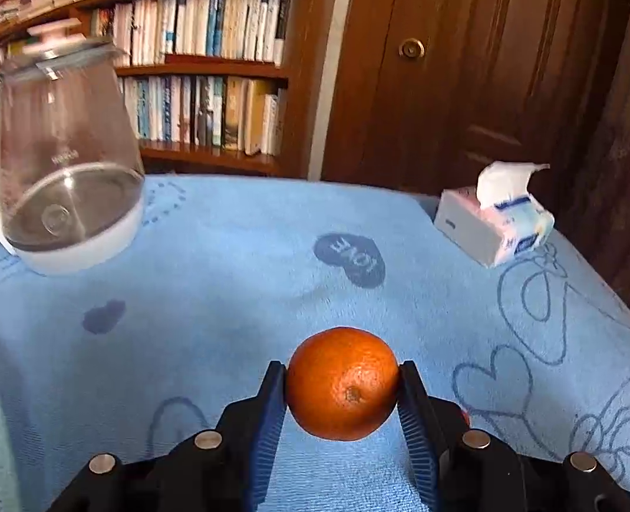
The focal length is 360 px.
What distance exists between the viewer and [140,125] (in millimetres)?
1041

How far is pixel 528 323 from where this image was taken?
27.9 centimetres

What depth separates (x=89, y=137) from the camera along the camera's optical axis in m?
0.234

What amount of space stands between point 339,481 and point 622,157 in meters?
0.957

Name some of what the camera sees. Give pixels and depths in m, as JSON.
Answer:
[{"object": "orange", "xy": [341, 382], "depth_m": 0.100}]

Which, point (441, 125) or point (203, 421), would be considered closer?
point (203, 421)

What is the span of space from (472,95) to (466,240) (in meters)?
0.796

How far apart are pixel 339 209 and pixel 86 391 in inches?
11.94

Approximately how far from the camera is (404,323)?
0.873ft

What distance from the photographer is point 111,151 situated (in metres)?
0.255

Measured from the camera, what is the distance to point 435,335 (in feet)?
0.846

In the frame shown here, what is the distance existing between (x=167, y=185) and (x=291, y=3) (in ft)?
2.273

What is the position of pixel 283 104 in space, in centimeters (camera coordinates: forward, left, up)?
(91.5, 8.8, 40.6)

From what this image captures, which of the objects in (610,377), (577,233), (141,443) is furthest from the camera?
(577,233)

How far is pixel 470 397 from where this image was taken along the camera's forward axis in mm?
213

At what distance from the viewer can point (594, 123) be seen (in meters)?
0.842

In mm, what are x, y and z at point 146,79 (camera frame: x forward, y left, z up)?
(954, 531, 555)

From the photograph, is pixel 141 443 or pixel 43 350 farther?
pixel 43 350
